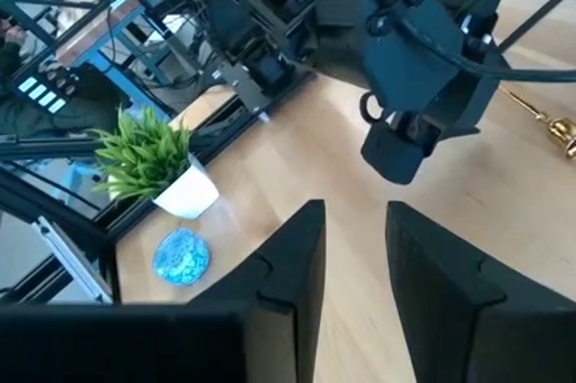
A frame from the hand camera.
Query: Determine the physical width of the blue patterned bowl at x=182, y=253.
Result: 2.5 in
